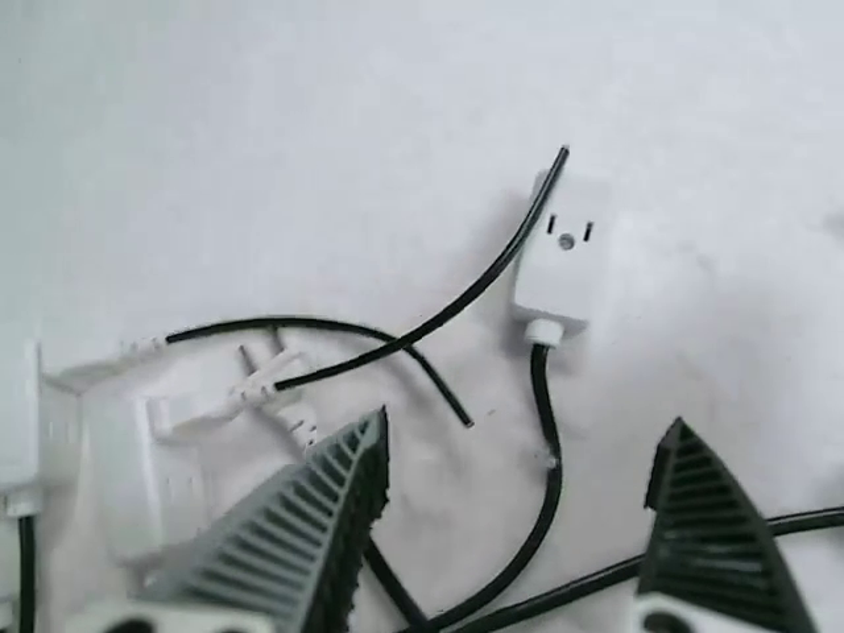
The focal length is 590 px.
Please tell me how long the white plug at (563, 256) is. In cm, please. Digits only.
5.7

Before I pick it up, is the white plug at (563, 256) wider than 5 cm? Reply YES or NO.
NO

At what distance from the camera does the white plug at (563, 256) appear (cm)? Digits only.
19.1

